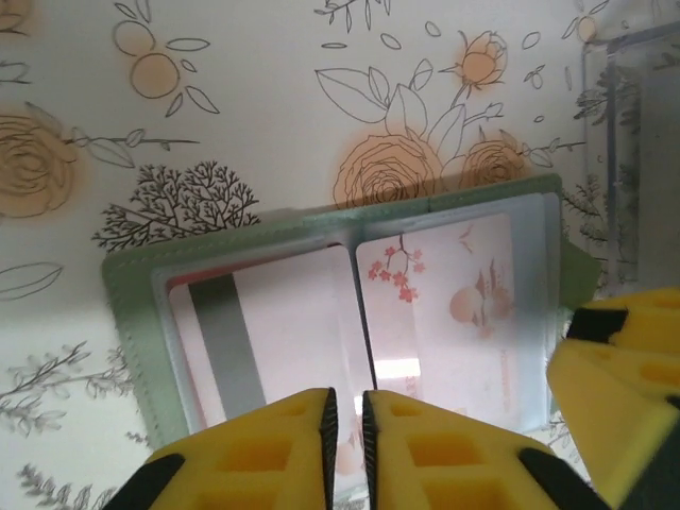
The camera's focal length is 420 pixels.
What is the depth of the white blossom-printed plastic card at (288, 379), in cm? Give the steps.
True size ~ 5.5 cm
Opposite edges: (197, 401), (368, 361)
Apparent size = sqrt((368 - 197)**2 + (401 - 361)**2) = 176 px
Distance from the camera = focal length * true size / apparent size = 420 * 5.5 / 176 = 13.1 cm
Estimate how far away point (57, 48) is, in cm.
10.4
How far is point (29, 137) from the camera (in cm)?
10.6
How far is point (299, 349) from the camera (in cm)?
13.3
